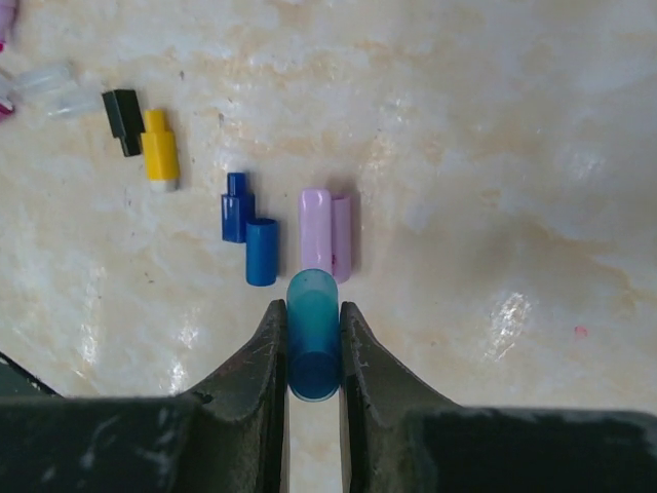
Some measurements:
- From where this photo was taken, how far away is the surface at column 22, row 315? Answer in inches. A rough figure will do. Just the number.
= 13
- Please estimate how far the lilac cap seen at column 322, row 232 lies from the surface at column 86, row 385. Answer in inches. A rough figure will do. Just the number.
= 9
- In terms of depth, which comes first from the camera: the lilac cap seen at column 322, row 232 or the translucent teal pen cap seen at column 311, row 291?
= translucent teal pen cap
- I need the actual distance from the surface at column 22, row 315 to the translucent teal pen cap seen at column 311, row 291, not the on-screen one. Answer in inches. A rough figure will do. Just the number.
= 12
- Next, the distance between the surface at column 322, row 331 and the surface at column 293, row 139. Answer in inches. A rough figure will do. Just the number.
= 4
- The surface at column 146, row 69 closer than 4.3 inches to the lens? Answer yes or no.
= no
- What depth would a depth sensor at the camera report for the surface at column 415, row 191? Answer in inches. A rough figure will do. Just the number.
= 7
